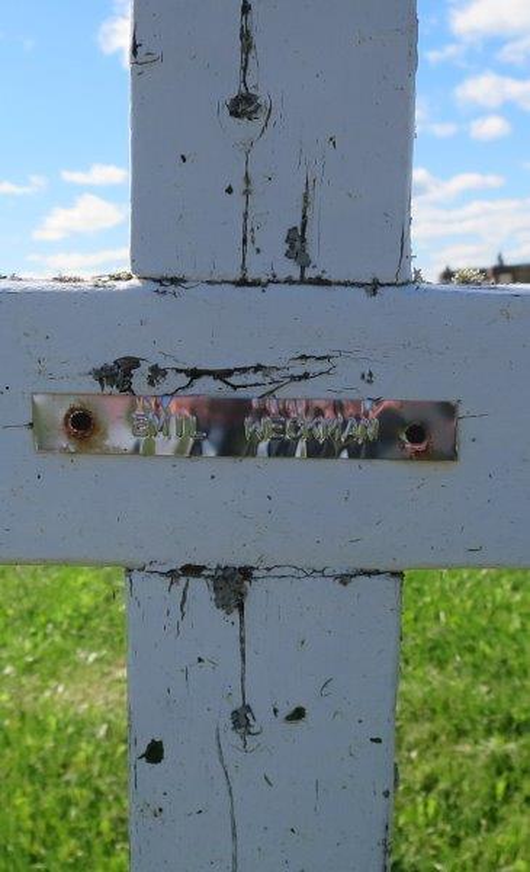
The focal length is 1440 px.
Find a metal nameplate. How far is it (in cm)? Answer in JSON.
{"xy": [246, 426], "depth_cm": 35.8}
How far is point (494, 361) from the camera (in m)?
0.364
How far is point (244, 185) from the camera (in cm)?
35.9
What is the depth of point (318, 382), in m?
0.358
